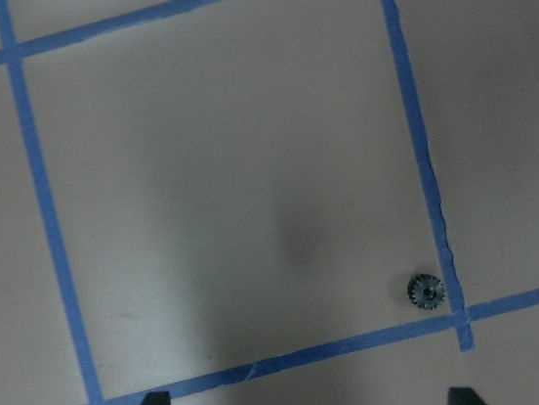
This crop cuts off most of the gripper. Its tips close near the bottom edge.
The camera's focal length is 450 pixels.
Query: To point the jaws dead-on at the small black gear, how much should they move horizontally and vertically in the tool frame (m)?
Result: 0.085 m to the right / 0.009 m up
Query: Would the hand remain short of the small black gear following a 0.2 m forward move along its axis?
Result: no
